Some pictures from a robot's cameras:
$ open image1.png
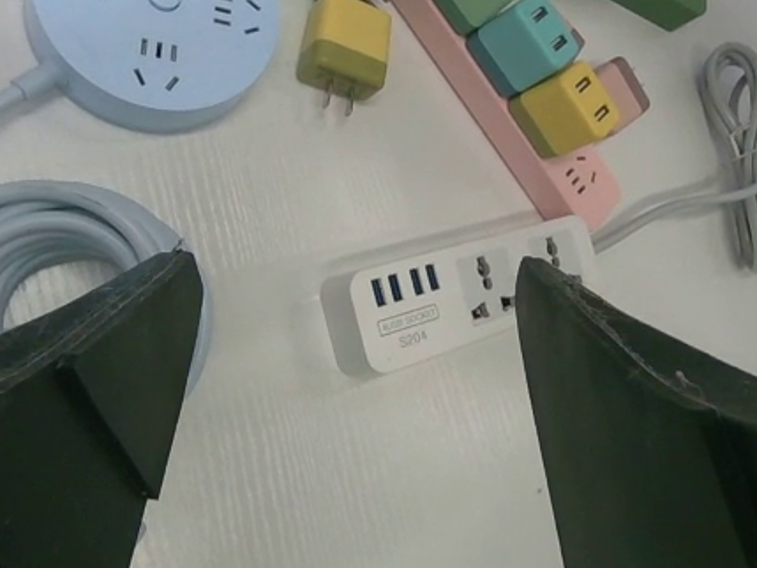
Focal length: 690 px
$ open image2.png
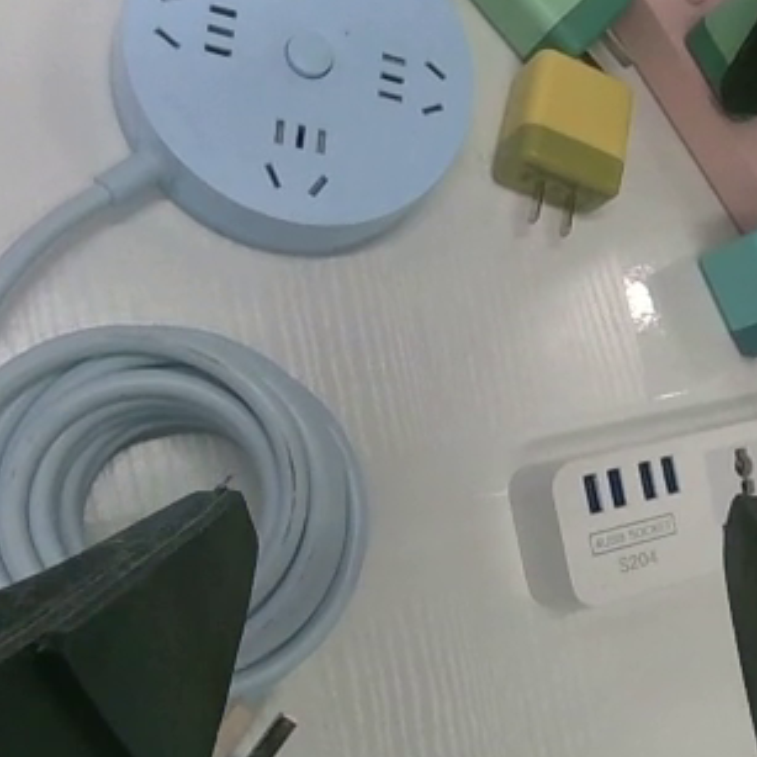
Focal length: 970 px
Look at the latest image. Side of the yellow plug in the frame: right.
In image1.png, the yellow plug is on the right.
